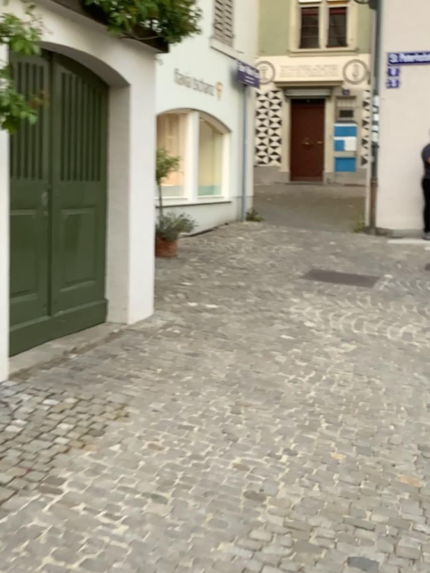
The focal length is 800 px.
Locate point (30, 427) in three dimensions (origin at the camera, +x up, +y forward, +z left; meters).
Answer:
(-0.67, 3.88, 0.88)

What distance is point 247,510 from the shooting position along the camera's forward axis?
10.7 ft

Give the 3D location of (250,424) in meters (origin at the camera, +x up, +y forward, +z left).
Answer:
(-0.71, 4.20, -0.18)

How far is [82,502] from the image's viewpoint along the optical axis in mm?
3207

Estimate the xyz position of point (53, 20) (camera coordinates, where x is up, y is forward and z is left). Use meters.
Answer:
(1.58, 4.68, 0.96)

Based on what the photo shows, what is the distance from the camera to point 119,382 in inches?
184

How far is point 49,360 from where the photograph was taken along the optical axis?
195 inches

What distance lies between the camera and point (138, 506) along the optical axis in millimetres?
3215

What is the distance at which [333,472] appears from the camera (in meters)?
3.71

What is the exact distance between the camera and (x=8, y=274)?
4.43 m

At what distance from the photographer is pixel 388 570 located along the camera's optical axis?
294 cm

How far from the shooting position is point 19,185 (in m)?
4.60
